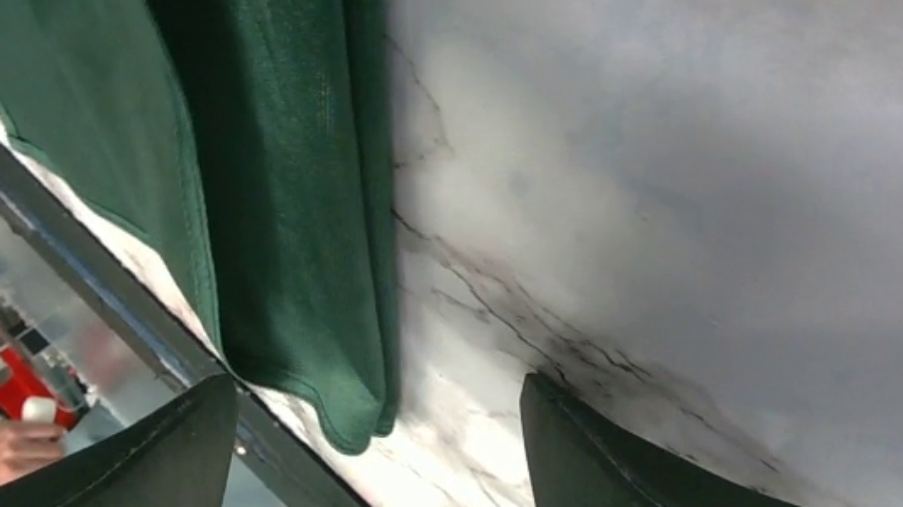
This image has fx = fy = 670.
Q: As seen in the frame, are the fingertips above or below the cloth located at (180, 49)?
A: Below
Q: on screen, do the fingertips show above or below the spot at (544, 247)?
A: Below
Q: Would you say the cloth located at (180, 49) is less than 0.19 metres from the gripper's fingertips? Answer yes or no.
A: Yes
